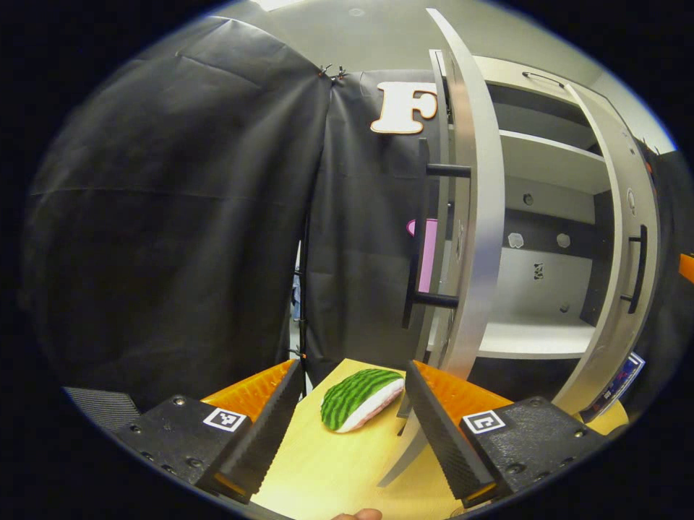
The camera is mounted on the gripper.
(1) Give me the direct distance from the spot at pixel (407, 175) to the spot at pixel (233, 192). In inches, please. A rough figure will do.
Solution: About 19 in
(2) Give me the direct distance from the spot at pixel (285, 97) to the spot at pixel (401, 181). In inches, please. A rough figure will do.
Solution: About 19 in
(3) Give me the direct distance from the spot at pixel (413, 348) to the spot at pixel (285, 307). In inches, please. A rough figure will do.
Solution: About 17 in
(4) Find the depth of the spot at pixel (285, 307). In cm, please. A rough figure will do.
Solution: About 64 cm
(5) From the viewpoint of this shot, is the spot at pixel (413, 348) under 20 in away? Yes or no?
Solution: No
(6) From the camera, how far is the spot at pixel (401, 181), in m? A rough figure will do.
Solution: About 0.66 m
